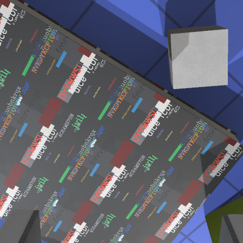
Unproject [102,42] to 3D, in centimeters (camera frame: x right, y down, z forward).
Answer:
(-1.3, -5.2, 22.6)

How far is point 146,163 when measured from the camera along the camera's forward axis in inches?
8.86

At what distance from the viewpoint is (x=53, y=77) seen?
0.21 metres

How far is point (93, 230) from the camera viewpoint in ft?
0.80

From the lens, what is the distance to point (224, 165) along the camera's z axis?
222 mm

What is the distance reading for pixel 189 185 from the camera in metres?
0.23

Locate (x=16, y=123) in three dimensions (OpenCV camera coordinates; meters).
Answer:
(-0.067, 0.001, 0.221)

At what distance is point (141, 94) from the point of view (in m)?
0.21

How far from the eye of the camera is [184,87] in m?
0.20

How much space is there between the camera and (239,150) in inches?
8.59

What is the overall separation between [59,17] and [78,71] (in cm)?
4.2

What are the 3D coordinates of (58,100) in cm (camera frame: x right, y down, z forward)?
(-3.9, -1.3, 21.4)

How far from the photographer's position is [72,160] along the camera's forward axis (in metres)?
0.23
